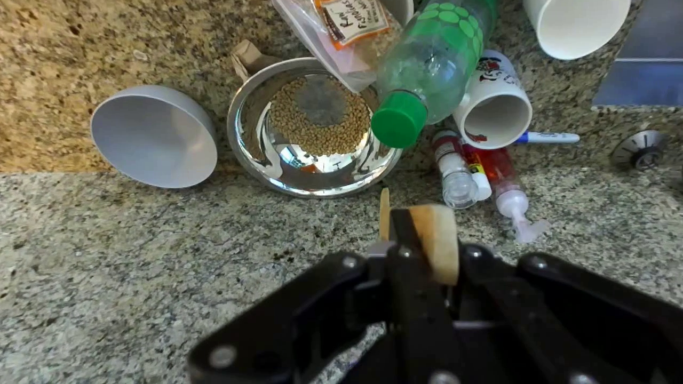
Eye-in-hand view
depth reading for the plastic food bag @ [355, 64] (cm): 40.2
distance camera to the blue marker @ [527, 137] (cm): 61.9
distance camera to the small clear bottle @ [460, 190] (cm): 55.5
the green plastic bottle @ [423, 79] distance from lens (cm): 33.7
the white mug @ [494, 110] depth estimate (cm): 52.4
